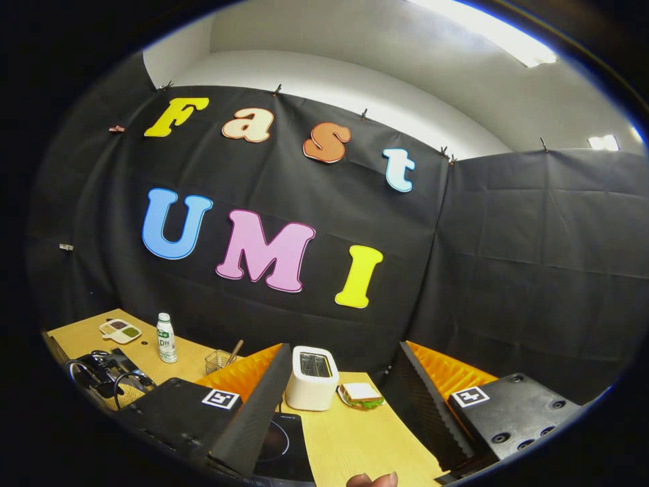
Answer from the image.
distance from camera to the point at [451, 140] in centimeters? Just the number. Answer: 142.5
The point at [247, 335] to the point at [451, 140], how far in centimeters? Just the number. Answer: 210.7
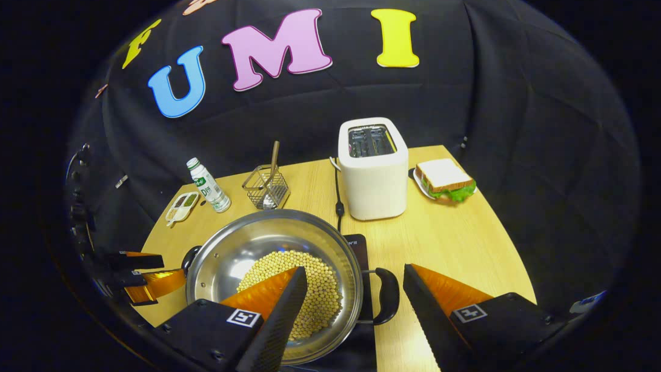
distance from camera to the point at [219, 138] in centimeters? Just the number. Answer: 72.7
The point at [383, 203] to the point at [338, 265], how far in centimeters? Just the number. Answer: 16.6
